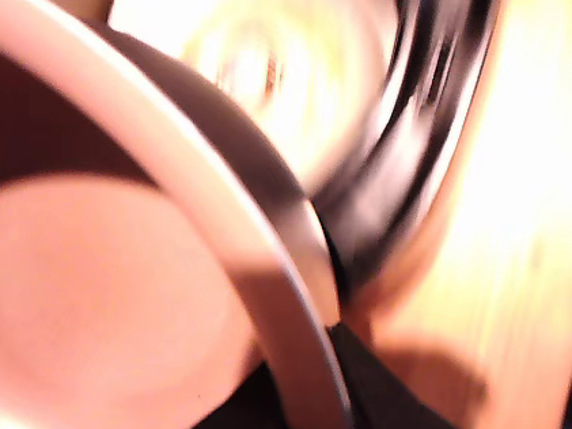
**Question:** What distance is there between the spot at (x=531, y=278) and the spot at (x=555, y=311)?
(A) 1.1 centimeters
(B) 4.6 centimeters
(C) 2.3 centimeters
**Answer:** (C) 2.3 centimeters

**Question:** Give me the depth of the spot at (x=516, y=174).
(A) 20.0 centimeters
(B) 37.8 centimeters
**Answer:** (B) 37.8 centimeters

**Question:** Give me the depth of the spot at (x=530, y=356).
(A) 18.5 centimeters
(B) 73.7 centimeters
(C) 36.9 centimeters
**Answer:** (C) 36.9 centimeters

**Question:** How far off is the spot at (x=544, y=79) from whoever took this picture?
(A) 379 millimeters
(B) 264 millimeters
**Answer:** (A) 379 millimeters

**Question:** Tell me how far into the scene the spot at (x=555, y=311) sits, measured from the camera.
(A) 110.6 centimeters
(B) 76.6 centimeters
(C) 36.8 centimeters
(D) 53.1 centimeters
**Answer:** (C) 36.8 centimeters

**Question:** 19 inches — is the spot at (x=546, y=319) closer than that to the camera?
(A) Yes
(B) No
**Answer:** (A) Yes

